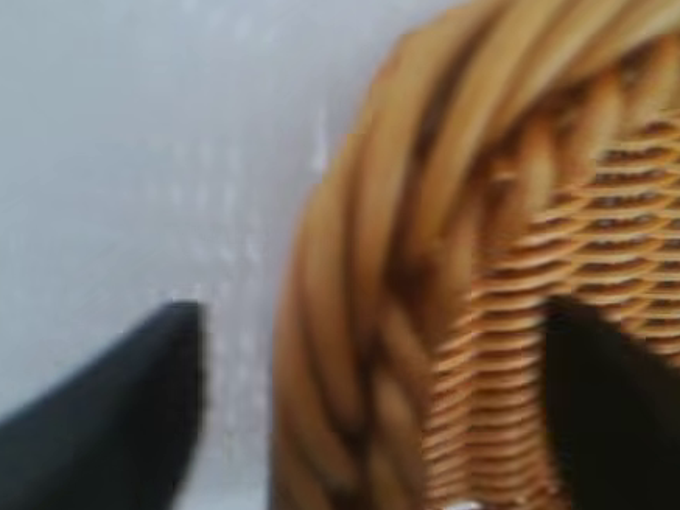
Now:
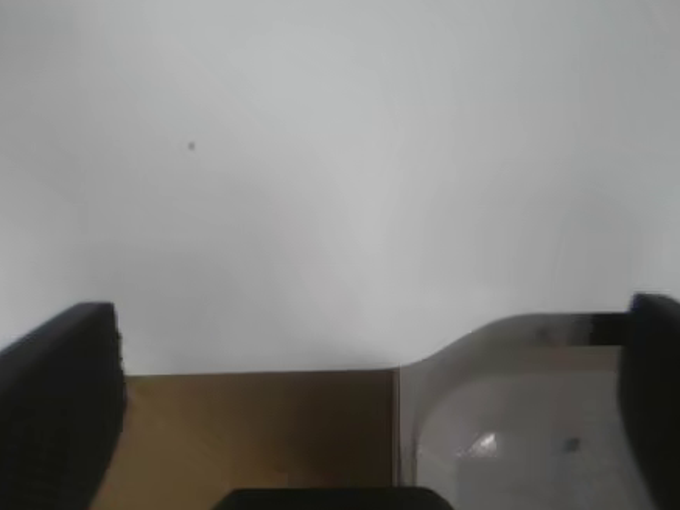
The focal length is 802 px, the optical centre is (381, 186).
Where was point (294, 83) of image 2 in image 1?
out of view
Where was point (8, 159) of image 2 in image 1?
out of view
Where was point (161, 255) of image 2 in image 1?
out of view
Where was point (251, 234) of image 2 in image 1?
out of view
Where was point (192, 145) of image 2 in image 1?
out of view
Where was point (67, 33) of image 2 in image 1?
out of view
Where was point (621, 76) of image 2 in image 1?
out of view
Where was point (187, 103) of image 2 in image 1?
out of view
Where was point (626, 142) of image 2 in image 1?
out of view
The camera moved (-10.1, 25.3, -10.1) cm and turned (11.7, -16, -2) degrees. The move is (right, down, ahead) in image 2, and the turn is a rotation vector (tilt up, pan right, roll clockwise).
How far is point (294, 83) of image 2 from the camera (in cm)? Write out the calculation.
In image 1: out of view, so can't triangulate
Depth by eye: about 30.4 cm
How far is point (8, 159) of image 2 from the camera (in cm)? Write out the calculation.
In image 1: out of view, so can't triangulate
Depth by eye: about 30.6 cm
